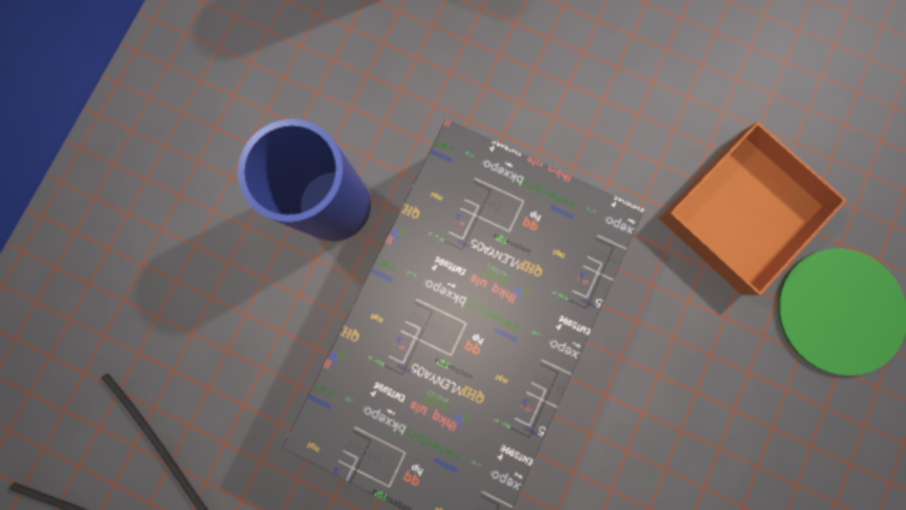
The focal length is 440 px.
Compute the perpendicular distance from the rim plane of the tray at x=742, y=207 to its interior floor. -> 20 mm
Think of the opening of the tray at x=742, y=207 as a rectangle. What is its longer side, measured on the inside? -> 101 mm
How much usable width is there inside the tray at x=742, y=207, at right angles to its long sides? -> 88 mm
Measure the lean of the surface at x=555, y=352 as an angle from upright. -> 90 degrees
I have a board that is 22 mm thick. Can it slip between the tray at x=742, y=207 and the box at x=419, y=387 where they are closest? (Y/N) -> Y
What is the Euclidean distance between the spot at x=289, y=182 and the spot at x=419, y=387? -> 183 mm
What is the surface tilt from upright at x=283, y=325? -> 90 degrees
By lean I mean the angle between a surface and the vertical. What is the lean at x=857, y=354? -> 90 degrees
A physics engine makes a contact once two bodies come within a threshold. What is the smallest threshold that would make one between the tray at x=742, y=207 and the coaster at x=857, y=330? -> 14 mm
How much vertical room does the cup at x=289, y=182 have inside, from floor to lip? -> 96 mm
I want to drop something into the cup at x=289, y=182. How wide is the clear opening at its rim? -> 57 mm
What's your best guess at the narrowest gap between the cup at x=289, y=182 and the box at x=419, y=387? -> 31 mm
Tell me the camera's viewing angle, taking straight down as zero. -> 6 degrees
